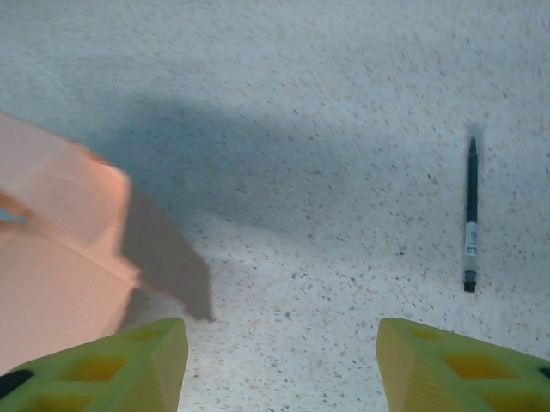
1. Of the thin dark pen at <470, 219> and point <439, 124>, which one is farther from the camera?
Point <439, 124>, I'd say.
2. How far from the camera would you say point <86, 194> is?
Point <86, 194> sits about 6.3 in away.
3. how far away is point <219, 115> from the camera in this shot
It's 14.3 in away.
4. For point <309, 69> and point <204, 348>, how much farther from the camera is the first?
3.5 in, approximately.
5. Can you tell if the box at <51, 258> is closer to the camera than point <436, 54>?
Yep
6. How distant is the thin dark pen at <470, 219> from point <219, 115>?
It's about 10.3 in.
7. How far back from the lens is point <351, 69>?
I'd estimate 13.7 in.
